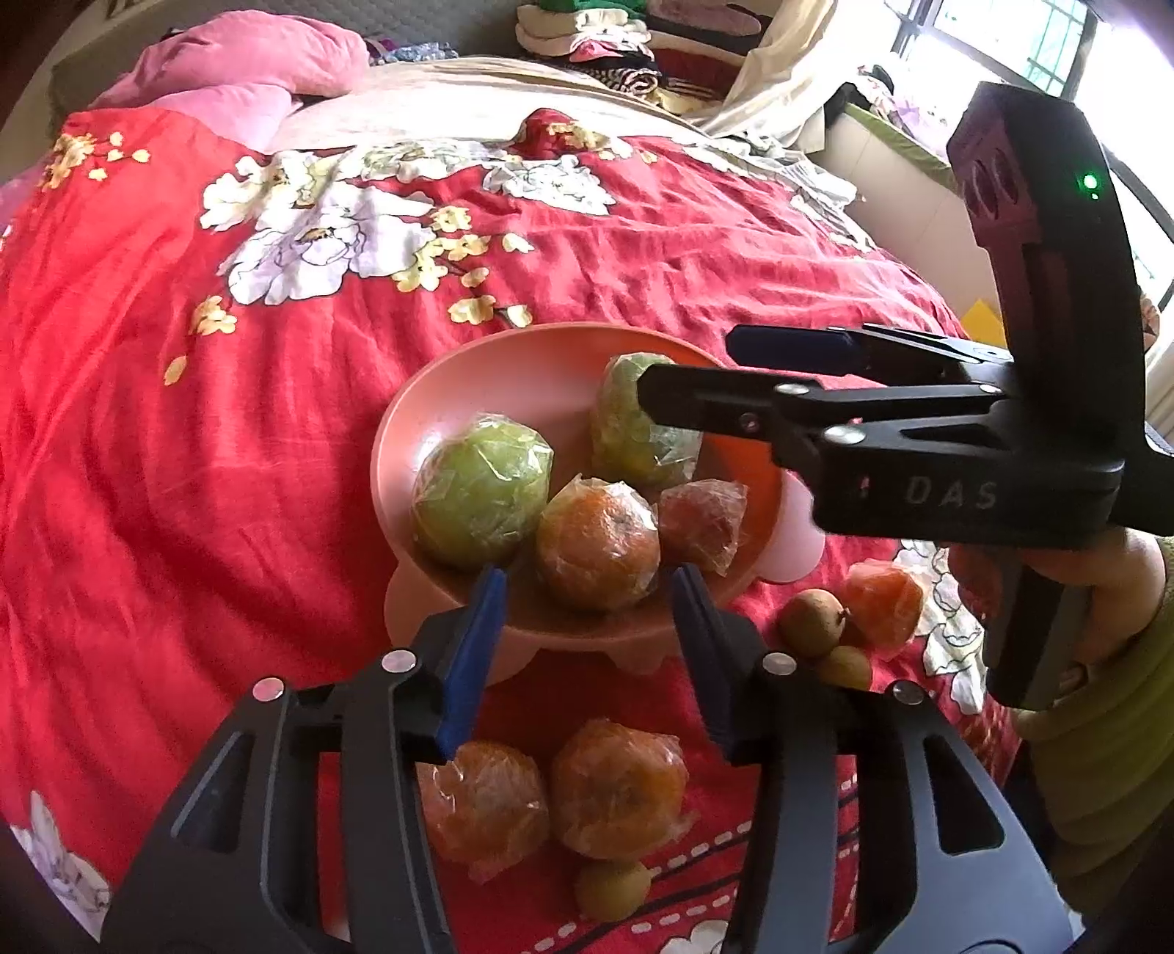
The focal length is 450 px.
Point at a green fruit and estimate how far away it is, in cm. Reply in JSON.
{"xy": [478, 494], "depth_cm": 12.8}
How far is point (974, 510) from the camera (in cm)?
6.5
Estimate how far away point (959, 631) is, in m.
0.15
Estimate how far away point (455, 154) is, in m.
0.35
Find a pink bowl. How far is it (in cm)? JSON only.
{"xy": [540, 376], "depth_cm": 18.7}
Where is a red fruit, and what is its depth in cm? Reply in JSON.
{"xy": [882, 601], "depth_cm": 14.3}
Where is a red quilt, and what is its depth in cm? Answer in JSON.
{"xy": [218, 316], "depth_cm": 16.5}
